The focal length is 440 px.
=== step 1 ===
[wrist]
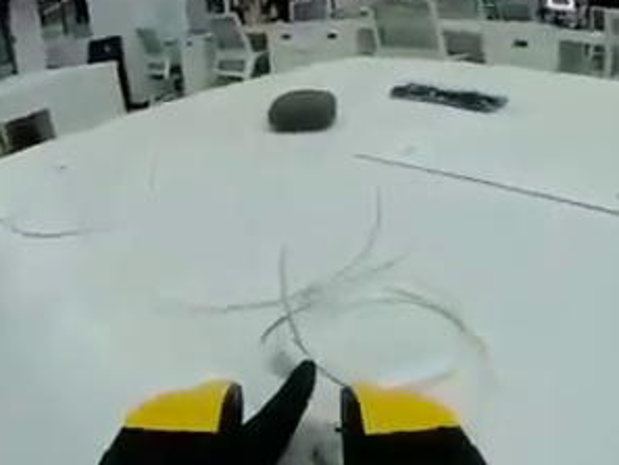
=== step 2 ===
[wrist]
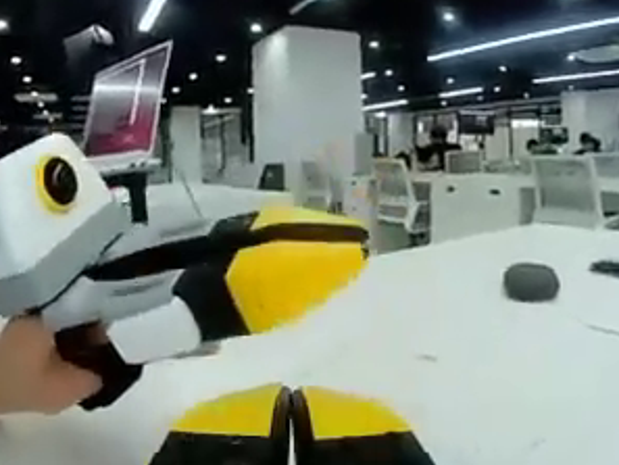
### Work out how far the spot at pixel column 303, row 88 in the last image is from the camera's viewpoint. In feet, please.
15.0 feet from the camera.

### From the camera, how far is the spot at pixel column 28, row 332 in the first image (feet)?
Somewhere near 0.6 feet.

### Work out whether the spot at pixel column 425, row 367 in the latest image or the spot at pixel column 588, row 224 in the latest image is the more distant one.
The spot at pixel column 588, row 224 in the latest image is more distant.

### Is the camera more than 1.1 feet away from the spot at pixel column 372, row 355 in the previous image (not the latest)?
nope

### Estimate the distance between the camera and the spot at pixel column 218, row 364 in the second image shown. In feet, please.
Its depth is about 1.2 feet.

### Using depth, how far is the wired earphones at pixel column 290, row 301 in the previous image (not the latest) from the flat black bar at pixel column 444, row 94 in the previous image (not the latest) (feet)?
They're about 1.4 feet apart.

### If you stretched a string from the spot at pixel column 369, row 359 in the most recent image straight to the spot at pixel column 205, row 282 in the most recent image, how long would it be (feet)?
Estimated: 0.9 feet.

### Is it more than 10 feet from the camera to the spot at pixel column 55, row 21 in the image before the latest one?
yep

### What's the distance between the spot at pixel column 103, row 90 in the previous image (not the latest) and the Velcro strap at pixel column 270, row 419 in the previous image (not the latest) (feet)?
Best guess: 7.0 feet.

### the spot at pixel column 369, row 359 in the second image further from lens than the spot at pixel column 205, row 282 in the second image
yep

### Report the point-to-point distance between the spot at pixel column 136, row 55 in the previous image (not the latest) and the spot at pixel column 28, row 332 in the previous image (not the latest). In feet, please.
About 14.3 feet apart.

